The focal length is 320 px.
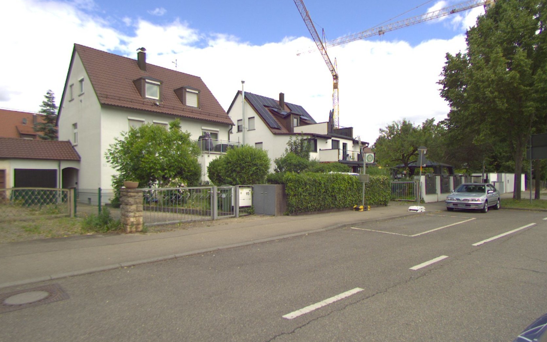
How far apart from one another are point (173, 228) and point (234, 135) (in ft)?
93.8

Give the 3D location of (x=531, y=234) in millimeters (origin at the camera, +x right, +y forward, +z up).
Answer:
(7042, 8956, -1677)

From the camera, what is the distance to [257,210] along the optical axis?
12.3m

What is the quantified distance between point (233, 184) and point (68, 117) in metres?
19.1

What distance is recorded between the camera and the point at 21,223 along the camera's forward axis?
9558 mm

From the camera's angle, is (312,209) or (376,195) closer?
(312,209)

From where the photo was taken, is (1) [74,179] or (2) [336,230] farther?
(1) [74,179]

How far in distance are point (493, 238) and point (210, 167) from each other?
1586 centimetres

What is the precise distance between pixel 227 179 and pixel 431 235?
305 inches

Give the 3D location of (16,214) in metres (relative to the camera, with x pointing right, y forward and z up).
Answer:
(-10.20, 12.67, -1.66)

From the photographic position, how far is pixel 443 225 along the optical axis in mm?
10707

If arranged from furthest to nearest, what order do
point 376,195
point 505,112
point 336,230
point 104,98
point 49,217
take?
point 104,98 → point 505,112 → point 376,195 → point 49,217 → point 336,230

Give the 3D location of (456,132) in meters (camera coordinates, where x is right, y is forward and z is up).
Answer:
(12.01, 21.58, 2.46)

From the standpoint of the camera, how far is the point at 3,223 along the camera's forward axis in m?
9.58

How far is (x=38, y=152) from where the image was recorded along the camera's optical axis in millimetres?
21842

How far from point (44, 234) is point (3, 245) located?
116 centimetres

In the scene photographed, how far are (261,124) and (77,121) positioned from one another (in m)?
16.8

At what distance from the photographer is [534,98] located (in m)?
16.7

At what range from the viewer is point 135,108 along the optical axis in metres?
21.8

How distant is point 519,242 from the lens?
7.91 meters

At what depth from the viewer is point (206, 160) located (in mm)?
24405

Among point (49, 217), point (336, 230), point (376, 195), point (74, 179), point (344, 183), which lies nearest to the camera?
point (336, 230)
